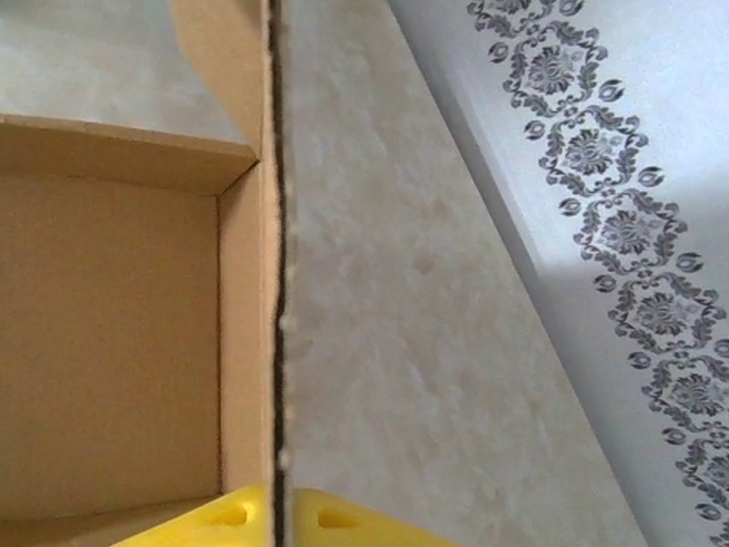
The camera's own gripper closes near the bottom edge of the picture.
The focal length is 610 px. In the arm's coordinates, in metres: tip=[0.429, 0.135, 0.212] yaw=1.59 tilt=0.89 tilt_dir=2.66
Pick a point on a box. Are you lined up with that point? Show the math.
Box: pixel (33, 326)
Where the gripper would land if lowered vertically: (52, 495)
Offset right in the picture ≈ -0.017 m
Offset up in the picture ≈ 0.064 m
Picture right, in the arm's axes = (cos(yaw), sin(yaw)) = (cos(1.59), sin(1.59)) = (-0.019, 1.000)
Picture up, in the arm's axes = (-sin(yaw), cos(yaw)) = (-1.000, -0.019)
Move = offset right × picture right + offset up × picture up = -0.017 × (-0.019, 1.000) + 0.064 × (-1.000, -0.019) = (-0.064, -0.018) m
Goal = tip + move = (0.429, 0.135) + (-0.064, -0.018) = (0.365, 0.117) m
Length of the move = √((-0.064)² + (-0.018)²) = 0.066 m
Lined up (within 0.02 m)? 0.066 ≥ 0.02, so no
